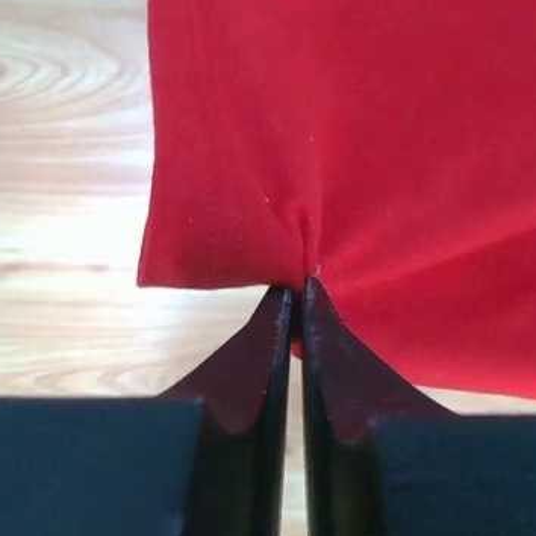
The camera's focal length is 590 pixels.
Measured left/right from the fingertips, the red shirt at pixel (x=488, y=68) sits 8.8 centimetres right.
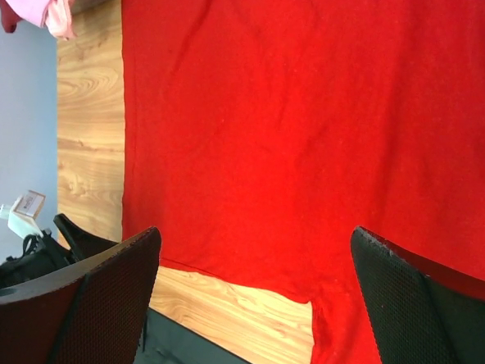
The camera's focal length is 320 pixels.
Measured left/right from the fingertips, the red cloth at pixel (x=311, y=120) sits 5.5 centimetres right.
